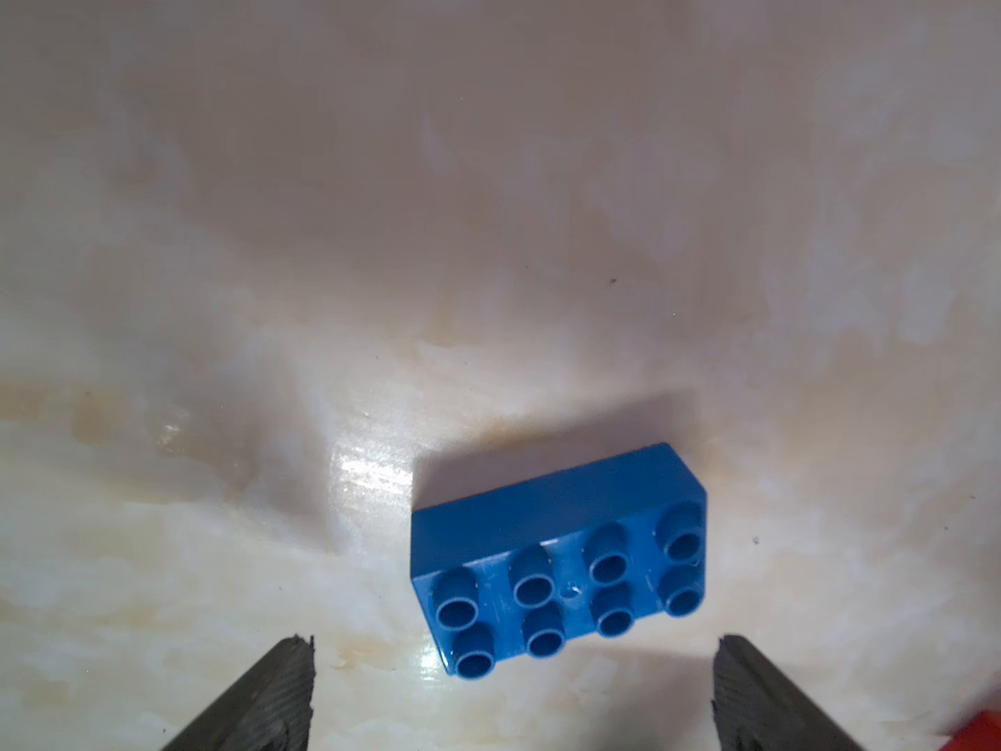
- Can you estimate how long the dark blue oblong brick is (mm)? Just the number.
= 62
